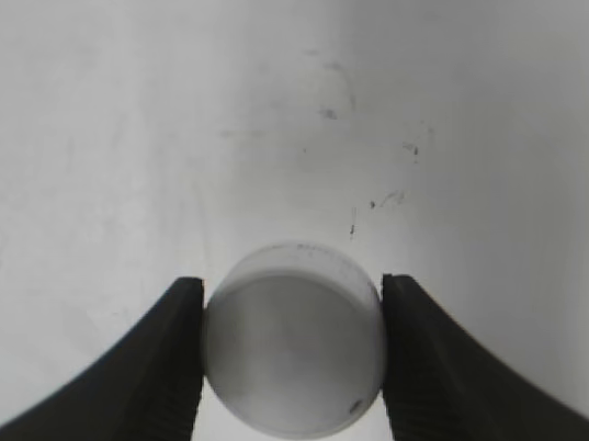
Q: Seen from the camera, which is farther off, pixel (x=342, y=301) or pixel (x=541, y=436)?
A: Pixel (x=342, y=301).
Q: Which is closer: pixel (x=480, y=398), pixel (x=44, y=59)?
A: Pixel (x=480, y=398).
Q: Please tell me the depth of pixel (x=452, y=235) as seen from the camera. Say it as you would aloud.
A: Seventeen centimetres.
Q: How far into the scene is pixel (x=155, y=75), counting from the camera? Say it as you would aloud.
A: Seventeen centimetres.
